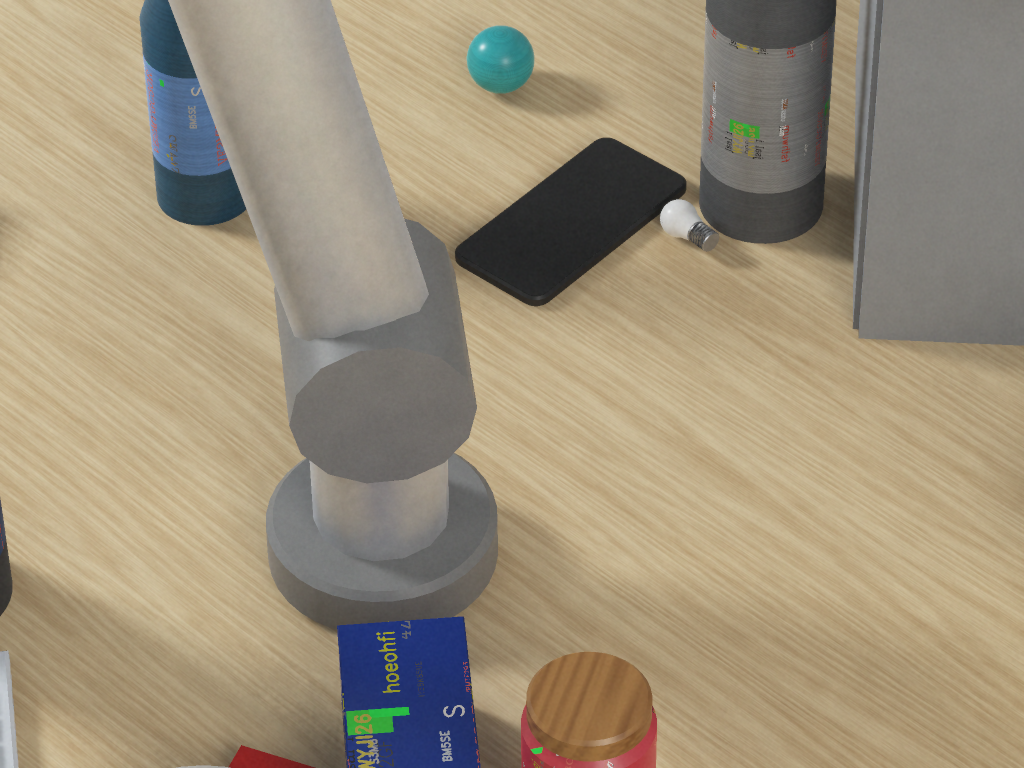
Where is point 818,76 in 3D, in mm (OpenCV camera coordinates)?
(179, -180, 2202)

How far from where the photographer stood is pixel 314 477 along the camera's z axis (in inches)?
79.95

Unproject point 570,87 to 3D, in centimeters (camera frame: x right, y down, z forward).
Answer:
(3.7, -18.8, 238.5)

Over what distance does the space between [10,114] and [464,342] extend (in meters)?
0.516

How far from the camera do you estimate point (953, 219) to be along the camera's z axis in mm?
2146

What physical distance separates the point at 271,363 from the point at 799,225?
0.333m

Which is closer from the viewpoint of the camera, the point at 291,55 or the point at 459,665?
the point at 291,55

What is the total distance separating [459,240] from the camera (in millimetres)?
2281

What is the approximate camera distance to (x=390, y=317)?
1.923 metres

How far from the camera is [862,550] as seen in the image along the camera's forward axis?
2.091m

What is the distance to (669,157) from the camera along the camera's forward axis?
2.335m

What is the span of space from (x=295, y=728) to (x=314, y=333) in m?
0.221

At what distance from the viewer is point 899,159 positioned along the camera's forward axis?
6.950 feet

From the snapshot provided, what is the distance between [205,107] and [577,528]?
1.150ft

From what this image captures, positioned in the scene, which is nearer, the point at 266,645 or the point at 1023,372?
the point at 266,645

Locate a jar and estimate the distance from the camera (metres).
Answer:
(588, 715), 1.815 metres

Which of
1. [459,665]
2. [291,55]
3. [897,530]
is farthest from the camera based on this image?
[897,530]

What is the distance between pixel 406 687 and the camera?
75.86 inches

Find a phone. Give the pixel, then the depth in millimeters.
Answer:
(570, 221), 2280 millimeters
